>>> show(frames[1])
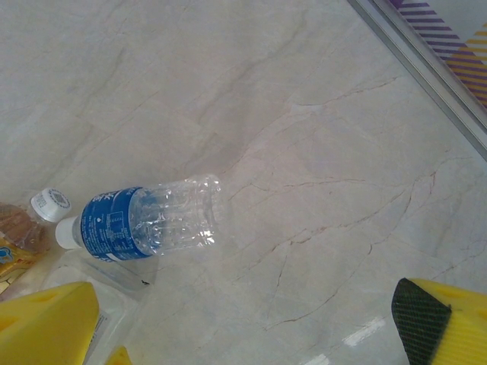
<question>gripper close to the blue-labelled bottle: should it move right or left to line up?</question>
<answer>left</answer>
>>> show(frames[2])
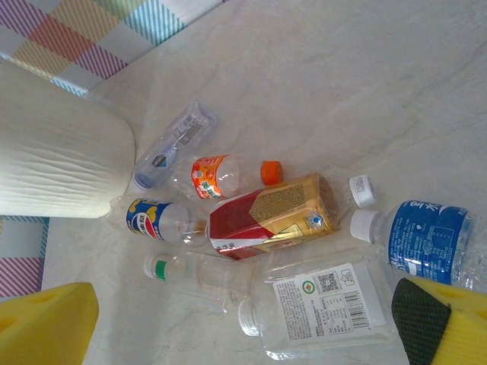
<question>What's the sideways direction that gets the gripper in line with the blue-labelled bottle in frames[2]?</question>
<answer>right</answer>
